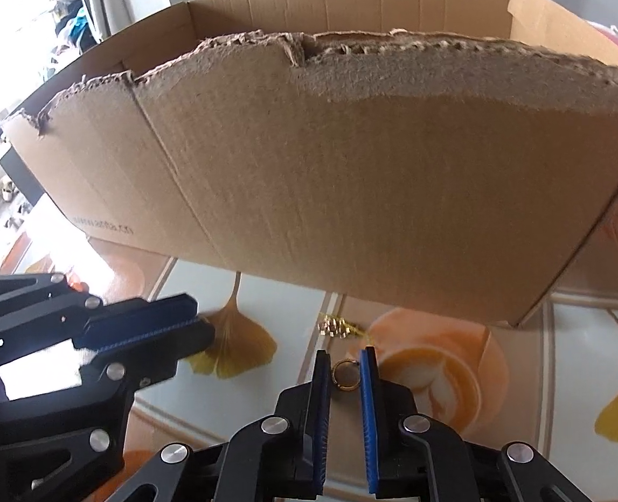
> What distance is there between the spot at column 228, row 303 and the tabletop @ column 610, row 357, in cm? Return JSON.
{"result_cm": 17.9}
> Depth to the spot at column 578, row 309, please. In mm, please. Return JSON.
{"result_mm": 113}
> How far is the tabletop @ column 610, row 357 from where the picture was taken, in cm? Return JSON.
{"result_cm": 9.4}
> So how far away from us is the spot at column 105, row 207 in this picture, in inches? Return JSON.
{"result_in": 6.1}
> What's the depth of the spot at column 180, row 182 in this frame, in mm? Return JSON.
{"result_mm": 114}
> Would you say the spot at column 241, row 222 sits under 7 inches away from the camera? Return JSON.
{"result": true}
